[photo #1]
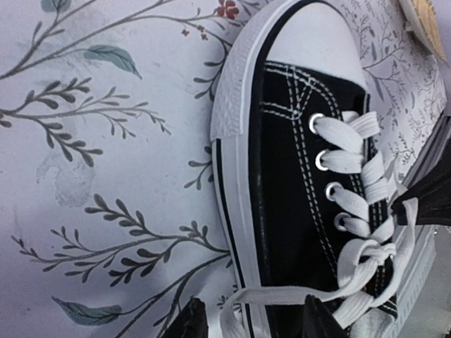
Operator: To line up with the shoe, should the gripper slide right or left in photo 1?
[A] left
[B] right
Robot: [B]
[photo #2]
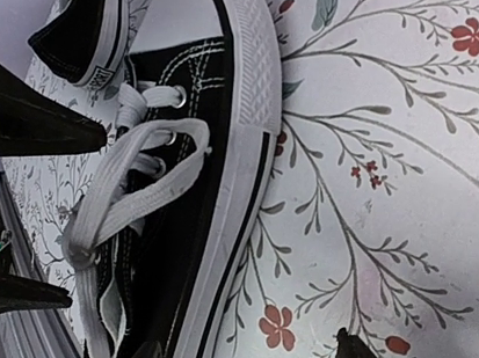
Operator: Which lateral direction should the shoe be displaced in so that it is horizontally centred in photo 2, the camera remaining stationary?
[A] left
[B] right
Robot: [B]
